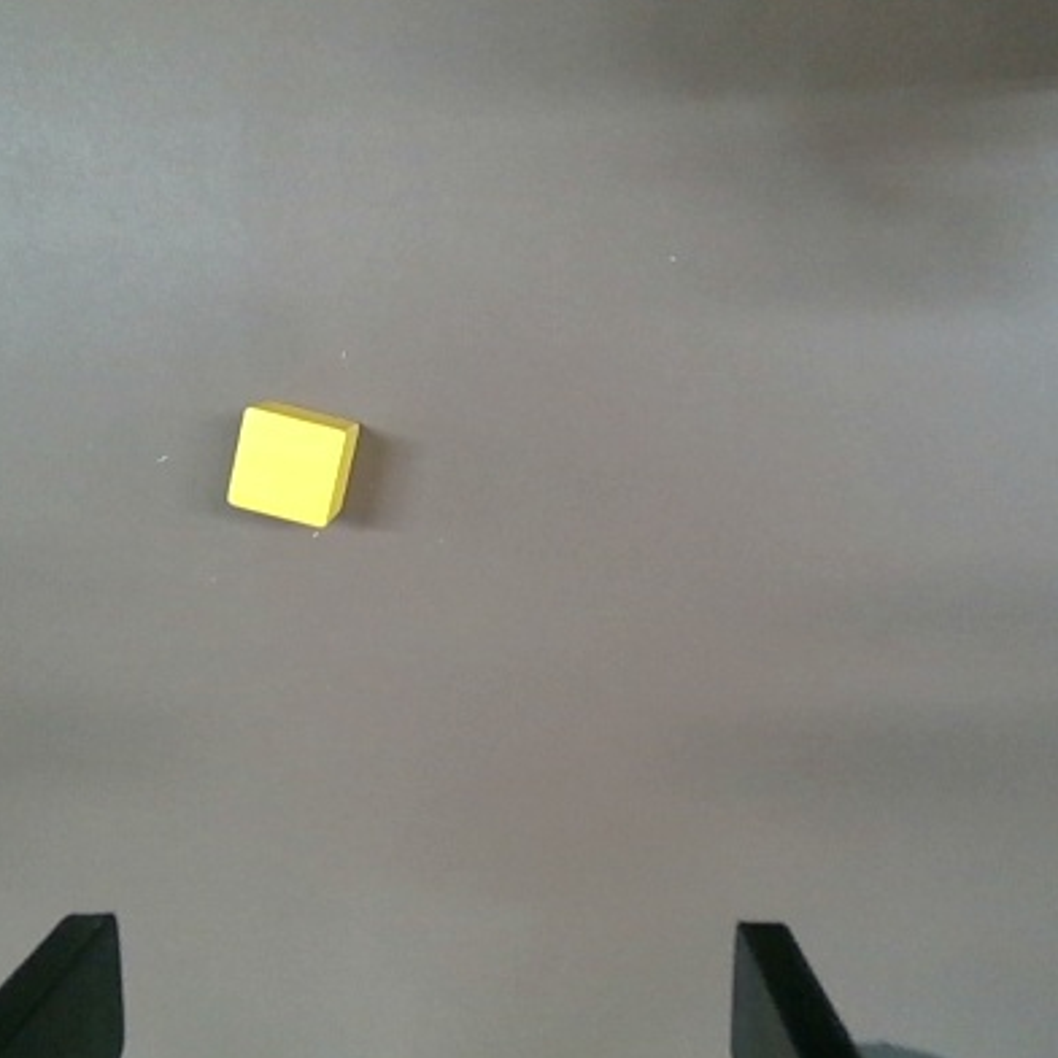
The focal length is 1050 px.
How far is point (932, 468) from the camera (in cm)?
54.2
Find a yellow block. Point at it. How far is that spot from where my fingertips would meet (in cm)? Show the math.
Where the fingertips would meet: pixel (437, 948), depth ~ 16.4 cm
Yellow block: pixel (292, 449), depth ~ 50.2 cm
Forward = object depth - fingertip depth = 50.2 - 16.4 = 33.8 cm
Right of the fingertips ~ -9.2 cm
Down from the fingertips ~ -11.7 cm
Total distance = sqrt(forward**2 + right**2 + down**2) = sqrt(33.8**2 + (-9.2)**2 + (-11.7)**2) = 36.9 cm
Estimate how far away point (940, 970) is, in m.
0.604
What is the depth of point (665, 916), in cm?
60.3
